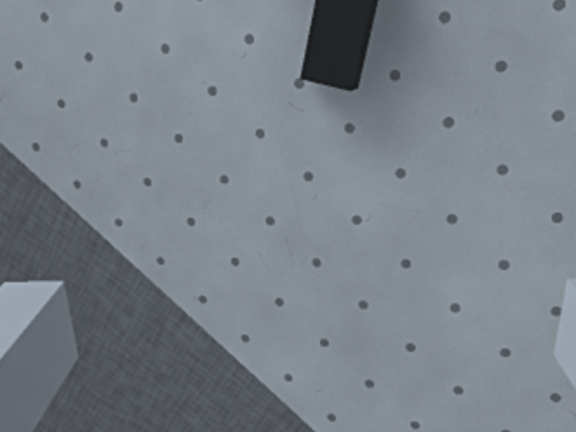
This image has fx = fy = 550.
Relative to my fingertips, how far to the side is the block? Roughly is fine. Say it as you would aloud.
Right by nine millimetres.
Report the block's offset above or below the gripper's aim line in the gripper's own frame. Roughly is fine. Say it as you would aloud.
Up by fifty-two millimetres.
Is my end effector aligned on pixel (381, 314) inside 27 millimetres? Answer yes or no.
No.
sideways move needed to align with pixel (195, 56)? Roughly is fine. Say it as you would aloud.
Left by forty-four millimetres.
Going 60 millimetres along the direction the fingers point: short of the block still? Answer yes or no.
Yes.
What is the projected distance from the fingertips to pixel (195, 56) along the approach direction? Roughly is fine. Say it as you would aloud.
One hundred fifteen millimetres.
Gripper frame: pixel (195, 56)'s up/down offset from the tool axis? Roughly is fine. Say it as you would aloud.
Up by thirty-five millimetres.
